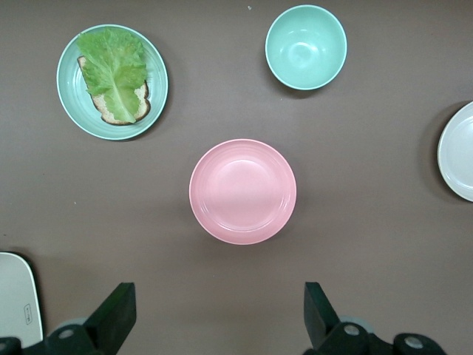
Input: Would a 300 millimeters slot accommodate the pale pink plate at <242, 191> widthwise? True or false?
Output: true
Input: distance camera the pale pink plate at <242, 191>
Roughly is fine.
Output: 22 inches
